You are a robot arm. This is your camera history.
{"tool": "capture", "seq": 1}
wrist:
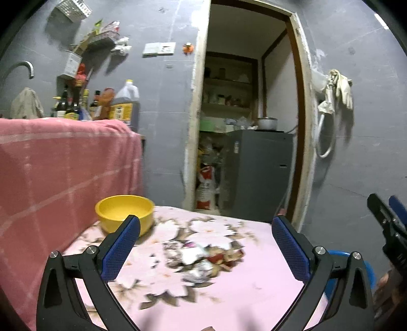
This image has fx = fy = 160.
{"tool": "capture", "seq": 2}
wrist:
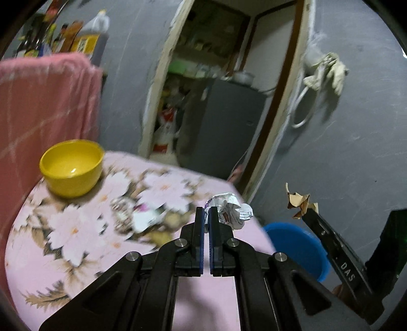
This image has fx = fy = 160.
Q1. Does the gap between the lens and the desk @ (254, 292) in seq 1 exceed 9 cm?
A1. Yes

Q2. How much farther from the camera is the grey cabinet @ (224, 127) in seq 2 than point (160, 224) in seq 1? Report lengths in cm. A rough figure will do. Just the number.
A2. 78

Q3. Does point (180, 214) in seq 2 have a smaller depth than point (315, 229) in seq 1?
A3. Yes

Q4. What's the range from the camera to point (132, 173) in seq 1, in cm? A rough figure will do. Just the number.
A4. 54

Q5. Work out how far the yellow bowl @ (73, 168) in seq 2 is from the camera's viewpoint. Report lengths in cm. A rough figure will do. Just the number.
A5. 25

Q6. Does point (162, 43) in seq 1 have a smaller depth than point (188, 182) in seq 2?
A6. No

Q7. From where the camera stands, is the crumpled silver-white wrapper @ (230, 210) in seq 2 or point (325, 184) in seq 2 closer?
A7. crumpled silver-white wrapper @ (230, 210) in seq 2

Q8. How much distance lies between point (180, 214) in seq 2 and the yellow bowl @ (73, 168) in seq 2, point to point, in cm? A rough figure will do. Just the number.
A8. 26

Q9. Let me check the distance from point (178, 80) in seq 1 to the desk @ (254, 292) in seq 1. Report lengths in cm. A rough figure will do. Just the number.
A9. 84

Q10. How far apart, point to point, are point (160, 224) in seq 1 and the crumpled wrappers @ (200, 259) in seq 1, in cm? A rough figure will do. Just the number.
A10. 15

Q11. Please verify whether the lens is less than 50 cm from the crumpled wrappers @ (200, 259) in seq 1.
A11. Yes

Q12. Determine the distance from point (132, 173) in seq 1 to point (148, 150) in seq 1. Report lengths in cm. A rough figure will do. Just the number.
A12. 21

